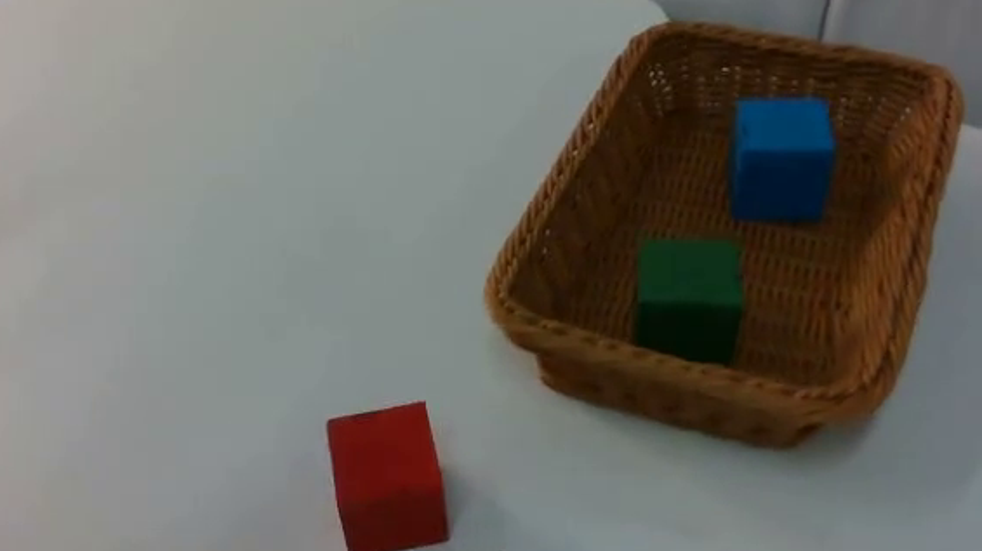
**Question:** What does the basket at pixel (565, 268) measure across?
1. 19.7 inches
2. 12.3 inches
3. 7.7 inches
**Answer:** 3. 7.7 inches

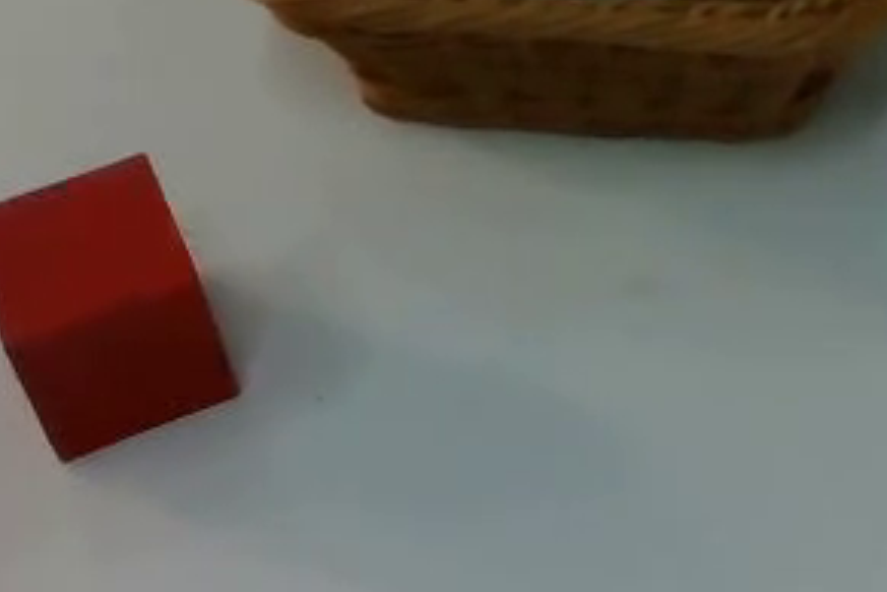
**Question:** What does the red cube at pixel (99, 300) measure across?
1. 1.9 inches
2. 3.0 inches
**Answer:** 1. 1.9 inches

